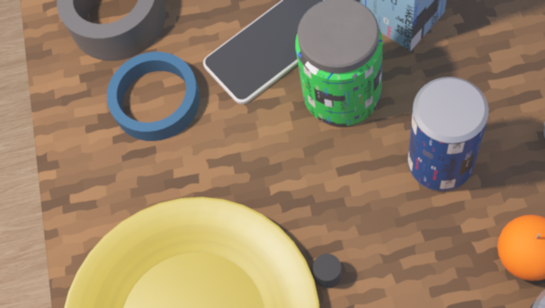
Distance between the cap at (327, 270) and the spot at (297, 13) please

30.4 centimeters

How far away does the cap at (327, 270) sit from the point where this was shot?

77.9 centimeters

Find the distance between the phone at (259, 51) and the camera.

90.7 centimeters

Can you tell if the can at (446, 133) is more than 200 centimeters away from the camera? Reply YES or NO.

NO

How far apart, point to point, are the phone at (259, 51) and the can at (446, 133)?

26.8 centimeters

